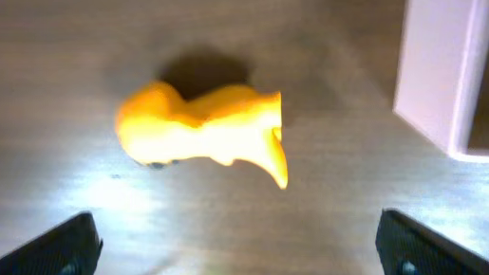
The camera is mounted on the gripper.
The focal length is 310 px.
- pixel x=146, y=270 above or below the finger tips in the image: Below
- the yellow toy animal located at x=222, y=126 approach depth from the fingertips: 140 mm
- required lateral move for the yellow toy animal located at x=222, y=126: Left
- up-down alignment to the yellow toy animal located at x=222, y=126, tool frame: 38 mm down
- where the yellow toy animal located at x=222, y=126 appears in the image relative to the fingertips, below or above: Above
